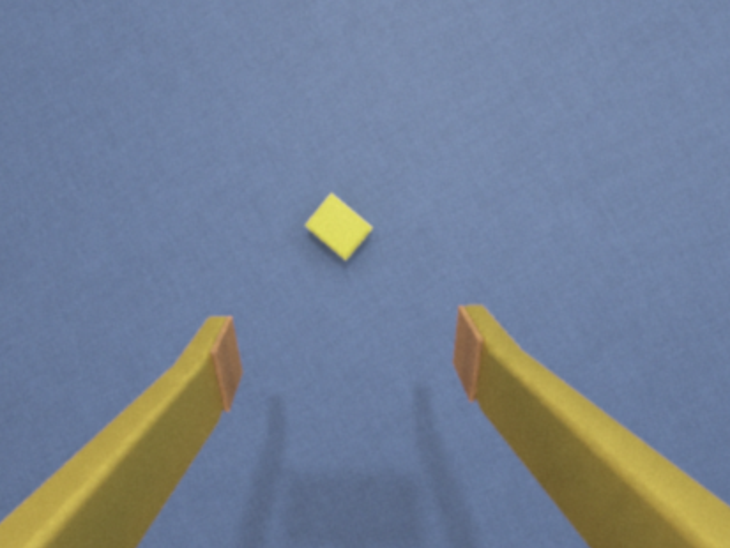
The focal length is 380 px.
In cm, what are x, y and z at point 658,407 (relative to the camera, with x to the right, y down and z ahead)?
(15.2, 7.1, 21.1)

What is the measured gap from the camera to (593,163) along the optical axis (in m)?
0.209

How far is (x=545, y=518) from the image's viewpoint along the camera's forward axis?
0.214m

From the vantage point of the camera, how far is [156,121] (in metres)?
0.214

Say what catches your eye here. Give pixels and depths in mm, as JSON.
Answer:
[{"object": "block", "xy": [338, 227], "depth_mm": 201}]

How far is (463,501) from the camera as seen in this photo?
21.5 cm

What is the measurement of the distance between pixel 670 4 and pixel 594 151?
79 millimetres

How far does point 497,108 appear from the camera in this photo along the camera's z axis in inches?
8.26

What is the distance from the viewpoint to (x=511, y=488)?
214 mm

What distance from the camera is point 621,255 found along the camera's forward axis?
21.0cm

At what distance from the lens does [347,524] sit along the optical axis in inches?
8.52

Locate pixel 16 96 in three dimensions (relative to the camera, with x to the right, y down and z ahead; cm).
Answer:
(-20.7, -10.5, 21.5)
